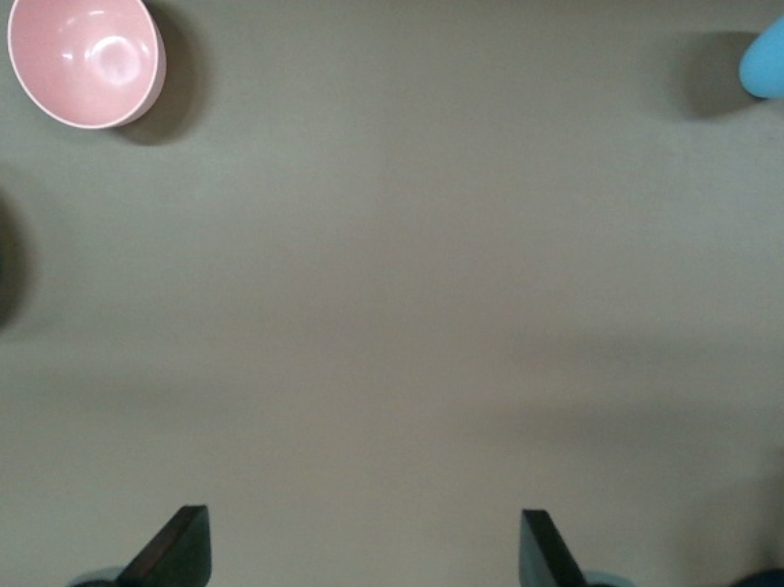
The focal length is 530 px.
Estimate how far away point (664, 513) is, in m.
0.595
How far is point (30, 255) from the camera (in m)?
0.563
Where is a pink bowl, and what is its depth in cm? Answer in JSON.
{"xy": [88, 58], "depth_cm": 50.5}
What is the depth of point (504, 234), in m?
0.536
